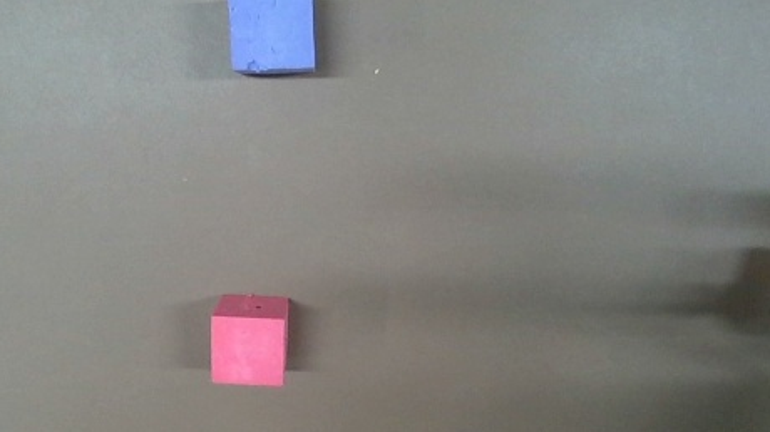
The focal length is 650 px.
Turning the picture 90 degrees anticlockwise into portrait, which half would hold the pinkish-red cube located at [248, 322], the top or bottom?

Bottom.

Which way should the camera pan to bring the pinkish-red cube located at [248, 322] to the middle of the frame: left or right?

Left.

